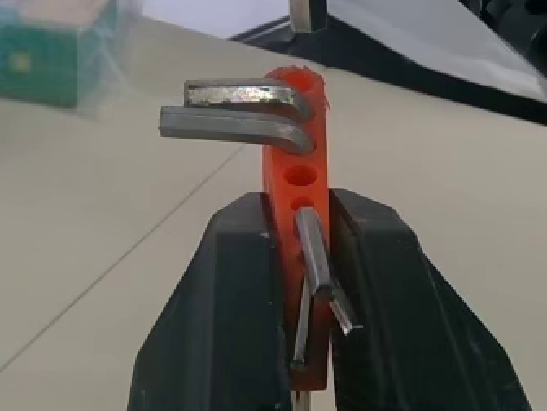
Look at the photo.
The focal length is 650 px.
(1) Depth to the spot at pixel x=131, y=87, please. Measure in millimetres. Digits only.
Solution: 602
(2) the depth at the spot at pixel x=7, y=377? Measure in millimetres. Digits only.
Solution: 299
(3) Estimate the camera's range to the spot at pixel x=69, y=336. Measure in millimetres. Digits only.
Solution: 327
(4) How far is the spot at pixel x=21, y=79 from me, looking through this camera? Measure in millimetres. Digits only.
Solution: 526
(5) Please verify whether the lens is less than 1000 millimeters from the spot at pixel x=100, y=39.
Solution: Yes
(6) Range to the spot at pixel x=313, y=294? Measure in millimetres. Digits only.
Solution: 78
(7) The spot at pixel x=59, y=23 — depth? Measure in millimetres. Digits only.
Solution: 511
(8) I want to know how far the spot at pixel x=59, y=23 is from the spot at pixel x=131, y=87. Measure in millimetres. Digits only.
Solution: 106
